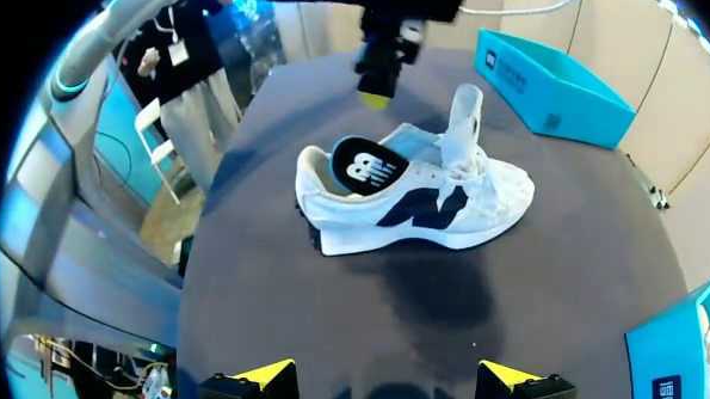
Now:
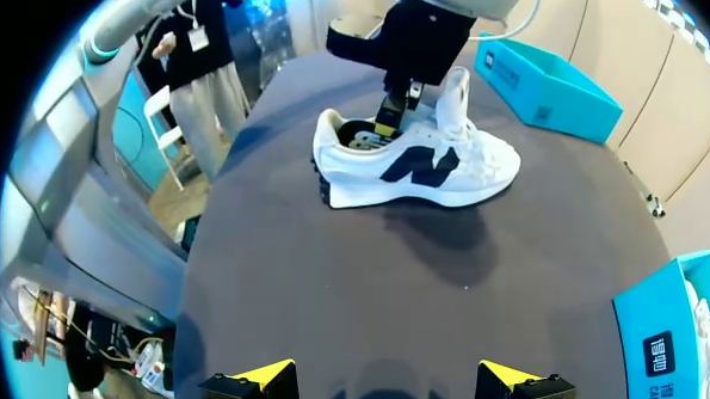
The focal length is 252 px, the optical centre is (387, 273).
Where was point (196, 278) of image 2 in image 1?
[191, 332]
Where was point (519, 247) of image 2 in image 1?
[532, 290]
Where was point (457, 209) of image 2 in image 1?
[465, 250]
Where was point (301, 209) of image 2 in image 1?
[292, 256]
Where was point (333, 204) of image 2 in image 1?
[325, 252]
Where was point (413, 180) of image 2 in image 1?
[415, 224]
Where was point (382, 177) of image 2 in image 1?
[379, 223]
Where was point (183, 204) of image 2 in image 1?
[180, 218]
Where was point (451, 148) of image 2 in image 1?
[458, 187]
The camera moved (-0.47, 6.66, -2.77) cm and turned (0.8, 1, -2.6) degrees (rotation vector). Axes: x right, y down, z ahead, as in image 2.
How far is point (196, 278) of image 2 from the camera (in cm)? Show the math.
Same point in image 1: (191, 332)
Lens distortion: too large to triangulate
Depth: about 29.0 cm
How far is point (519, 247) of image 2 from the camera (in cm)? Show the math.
Same point in image 1: (532, 290)
Lens distortion: too large to triangulate
Depth: about 30.2 cm
